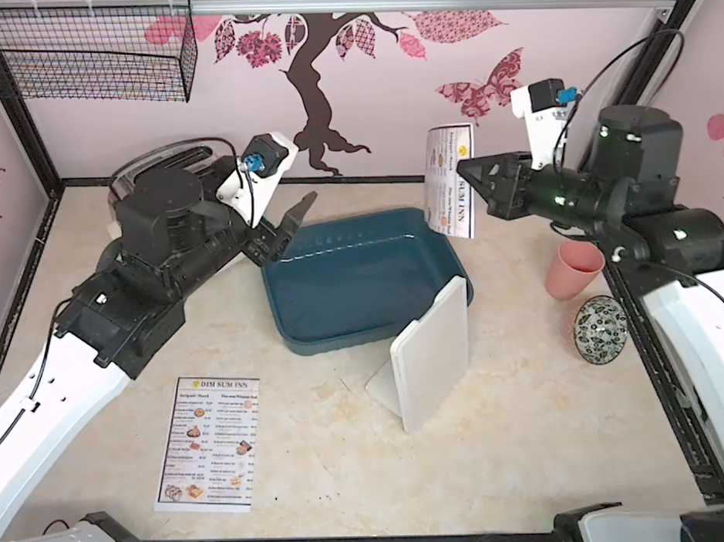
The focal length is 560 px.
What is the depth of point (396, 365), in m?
0.77
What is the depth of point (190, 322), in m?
1.03
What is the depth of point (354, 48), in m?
1.05
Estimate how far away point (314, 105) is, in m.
1.15
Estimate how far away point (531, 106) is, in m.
0.59
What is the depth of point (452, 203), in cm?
69.8
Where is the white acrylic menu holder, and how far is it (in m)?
(435, 346), 0.891 m
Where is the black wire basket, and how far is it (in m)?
(138, 52), 0.817 m
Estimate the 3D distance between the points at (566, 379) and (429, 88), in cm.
60.0
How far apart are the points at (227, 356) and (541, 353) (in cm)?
54.7
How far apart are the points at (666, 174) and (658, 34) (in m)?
0.66
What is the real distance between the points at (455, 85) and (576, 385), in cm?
60.4
